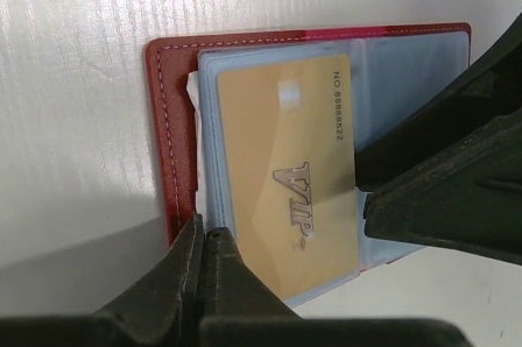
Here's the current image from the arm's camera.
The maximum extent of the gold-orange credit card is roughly 8 cm.
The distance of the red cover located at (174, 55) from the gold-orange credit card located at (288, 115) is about 4 cm.
